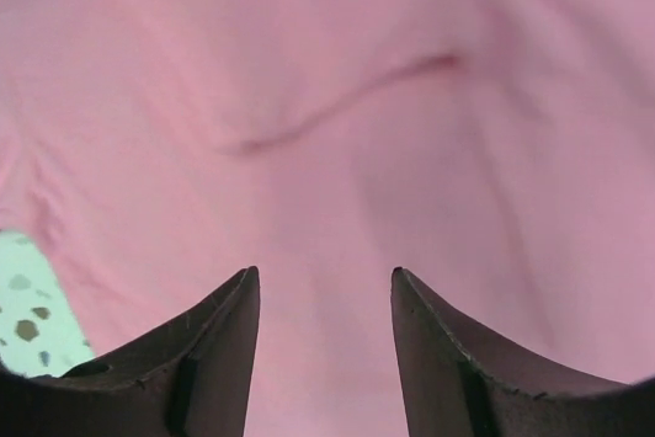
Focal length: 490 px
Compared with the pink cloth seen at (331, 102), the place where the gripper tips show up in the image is lower.
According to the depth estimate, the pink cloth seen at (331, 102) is 197 millimeters from the camera.
